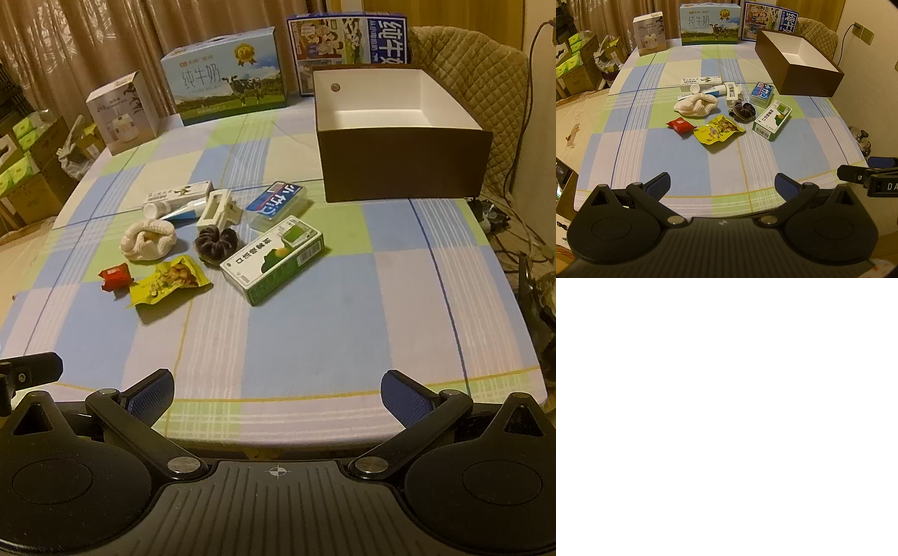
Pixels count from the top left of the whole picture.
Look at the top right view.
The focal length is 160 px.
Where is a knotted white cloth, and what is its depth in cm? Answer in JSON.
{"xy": [696, 104], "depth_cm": 37.1}
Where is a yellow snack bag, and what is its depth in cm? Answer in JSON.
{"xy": [719, 133], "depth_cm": 35.6}
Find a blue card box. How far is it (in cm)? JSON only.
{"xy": [762, 94], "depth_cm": 42.6}
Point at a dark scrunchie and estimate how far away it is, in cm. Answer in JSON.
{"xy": [744, 110], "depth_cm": 37.7}
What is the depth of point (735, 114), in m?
0.407
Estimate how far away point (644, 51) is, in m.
0.588
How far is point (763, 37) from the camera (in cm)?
54.0
